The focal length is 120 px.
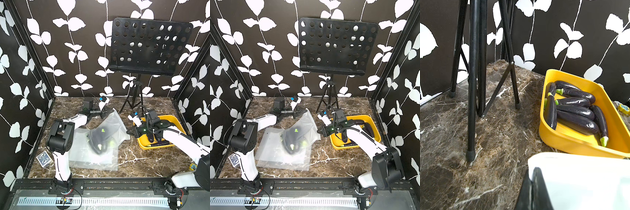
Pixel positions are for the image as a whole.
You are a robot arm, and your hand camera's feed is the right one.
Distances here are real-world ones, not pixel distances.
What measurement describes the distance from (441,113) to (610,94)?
762mm

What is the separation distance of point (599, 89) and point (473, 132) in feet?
1.613

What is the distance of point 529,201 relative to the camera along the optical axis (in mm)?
65

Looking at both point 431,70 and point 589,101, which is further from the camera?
point 589,101

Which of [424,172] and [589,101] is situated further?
[589,101]

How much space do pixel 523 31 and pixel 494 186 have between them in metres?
0.659

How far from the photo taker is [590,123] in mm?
365

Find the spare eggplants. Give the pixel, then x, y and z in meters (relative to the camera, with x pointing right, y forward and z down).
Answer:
[573,110], at (0.160, 0.401, 0.017)

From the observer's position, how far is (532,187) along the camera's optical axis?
75mm

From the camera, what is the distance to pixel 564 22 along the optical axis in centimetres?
57.0

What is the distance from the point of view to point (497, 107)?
1.328ft

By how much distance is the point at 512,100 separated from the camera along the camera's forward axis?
0.447 metres

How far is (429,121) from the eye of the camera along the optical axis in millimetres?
320

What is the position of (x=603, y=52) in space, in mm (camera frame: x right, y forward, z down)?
(380, 574, -236)

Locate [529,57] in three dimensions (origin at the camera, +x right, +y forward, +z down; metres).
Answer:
(0.031, 0.711, -0.257)

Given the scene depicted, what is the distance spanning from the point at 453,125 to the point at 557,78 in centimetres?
43.1

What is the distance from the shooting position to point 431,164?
0.253 meters

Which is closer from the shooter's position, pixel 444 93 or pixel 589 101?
pixel 444 93
